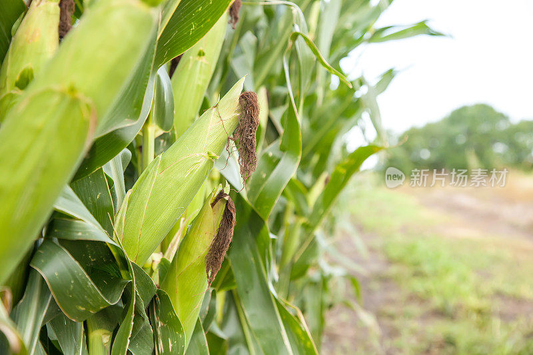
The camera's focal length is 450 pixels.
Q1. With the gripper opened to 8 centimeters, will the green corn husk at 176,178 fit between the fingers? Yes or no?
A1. yes

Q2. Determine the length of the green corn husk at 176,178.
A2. 25.0 centimeters

